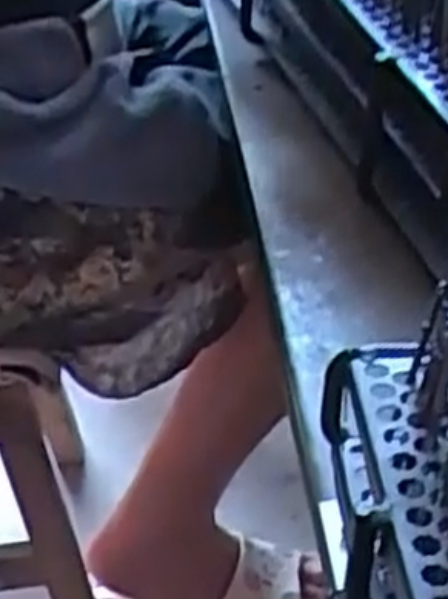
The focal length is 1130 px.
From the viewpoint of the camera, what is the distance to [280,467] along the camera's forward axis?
3.907ft

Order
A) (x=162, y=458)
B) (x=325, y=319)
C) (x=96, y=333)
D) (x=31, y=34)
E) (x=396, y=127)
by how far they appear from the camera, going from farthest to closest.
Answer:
(x=162, y=458) → (x=96, y=333) → (x=31, y=34) → (x=396, y=127) → (x=325, y=319)

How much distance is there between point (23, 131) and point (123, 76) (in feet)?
0.363

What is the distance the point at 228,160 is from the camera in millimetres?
824

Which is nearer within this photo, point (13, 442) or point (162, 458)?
point (13, 442)

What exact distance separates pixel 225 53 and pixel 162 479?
14.56 inches

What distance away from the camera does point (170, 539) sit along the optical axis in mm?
1025

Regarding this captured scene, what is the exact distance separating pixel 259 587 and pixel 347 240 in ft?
1.661

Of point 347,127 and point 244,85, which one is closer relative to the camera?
point 347,127

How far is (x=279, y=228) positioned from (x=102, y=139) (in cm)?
19.4

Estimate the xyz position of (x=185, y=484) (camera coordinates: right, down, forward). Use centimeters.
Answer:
(-3.4, 16.0, 98.2)

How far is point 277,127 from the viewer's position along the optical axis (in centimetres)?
70.4

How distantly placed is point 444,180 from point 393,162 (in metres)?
0.073

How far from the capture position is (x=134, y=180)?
2.505 feet

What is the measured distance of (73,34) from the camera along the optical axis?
0.766 meters

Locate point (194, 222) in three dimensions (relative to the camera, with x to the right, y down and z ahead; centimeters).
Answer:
(-1.9, -5.1, 79.2)

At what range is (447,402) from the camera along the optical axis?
1.166 ft

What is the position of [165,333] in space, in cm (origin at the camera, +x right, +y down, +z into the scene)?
(-4.2, 2.5, 83.3)

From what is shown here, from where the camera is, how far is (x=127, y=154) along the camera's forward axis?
0.761m

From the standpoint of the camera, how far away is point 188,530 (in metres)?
1.016

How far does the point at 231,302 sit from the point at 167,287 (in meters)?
0.051

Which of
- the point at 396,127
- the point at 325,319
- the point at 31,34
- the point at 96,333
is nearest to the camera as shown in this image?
the point at 325,319
